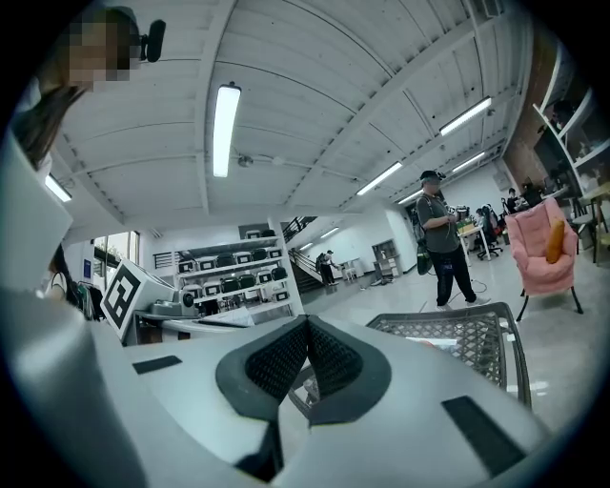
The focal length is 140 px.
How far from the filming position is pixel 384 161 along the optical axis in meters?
2.93

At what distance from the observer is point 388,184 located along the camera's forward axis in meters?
4.13

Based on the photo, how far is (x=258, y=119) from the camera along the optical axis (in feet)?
4.87

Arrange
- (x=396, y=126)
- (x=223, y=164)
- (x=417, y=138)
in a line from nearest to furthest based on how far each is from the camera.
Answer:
(x=223, y=164), (x=396, y=126), (x=417, y=138)

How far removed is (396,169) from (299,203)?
101.88 inches

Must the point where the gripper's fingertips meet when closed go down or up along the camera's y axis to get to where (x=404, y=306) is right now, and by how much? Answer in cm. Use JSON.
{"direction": "down", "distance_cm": 100.1}

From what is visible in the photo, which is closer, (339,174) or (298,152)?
(298,152)

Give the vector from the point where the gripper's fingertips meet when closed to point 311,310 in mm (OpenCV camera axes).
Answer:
(104, 1654, 3478)

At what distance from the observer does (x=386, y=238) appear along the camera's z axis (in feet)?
15.14

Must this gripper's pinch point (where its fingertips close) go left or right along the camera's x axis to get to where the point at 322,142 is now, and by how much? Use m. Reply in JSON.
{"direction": "right", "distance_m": 0.265}

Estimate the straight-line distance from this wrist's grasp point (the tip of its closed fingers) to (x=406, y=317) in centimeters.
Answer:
76.4

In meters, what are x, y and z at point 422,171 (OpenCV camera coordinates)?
(3.707, -2.390, 3.602)

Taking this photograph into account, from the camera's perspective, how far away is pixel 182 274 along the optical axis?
1.88 meters

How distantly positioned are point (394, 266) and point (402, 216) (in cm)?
236.8

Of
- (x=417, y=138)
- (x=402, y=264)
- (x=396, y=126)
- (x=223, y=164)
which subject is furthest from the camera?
(x=402, y=264)

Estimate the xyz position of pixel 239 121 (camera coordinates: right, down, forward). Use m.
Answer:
(-0.877, -1.603, 1.421)

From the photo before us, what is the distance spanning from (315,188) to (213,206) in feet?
8.18

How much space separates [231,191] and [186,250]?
4.740ft

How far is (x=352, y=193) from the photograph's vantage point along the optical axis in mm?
4235

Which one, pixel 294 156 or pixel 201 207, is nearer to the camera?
pixel 294 156

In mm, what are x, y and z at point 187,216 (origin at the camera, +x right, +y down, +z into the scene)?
(-2647, -626, 2604)

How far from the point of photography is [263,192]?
305.0cm

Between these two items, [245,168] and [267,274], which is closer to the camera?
[245,168]

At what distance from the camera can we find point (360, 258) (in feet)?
16.39

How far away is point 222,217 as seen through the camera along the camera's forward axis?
9.826ft

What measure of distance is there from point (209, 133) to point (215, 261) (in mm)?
1964

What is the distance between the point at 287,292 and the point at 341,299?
1.90 meters
